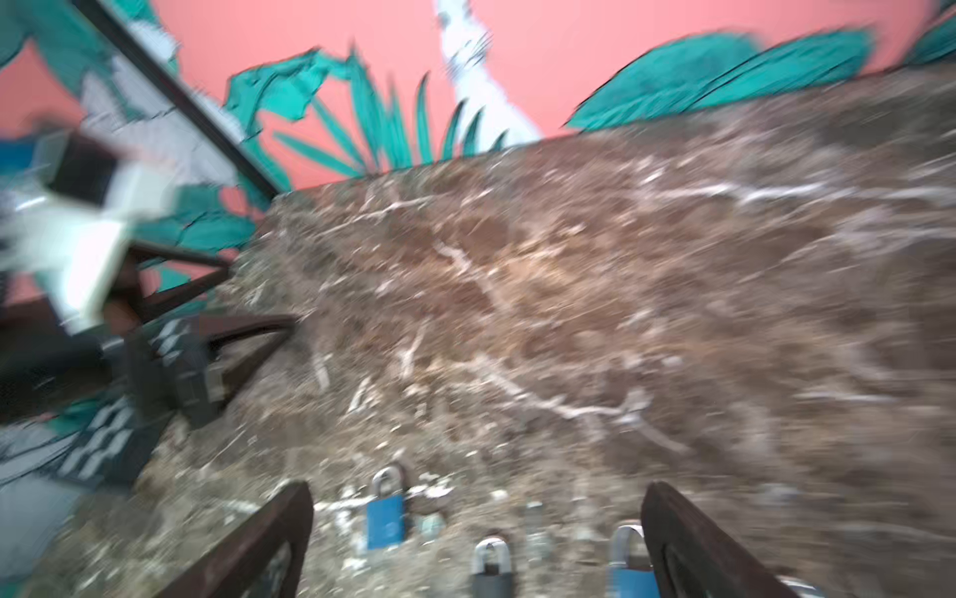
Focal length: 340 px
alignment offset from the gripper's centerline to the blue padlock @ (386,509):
left by 8 cm; down by 20 cm
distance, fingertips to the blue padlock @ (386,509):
25 cm
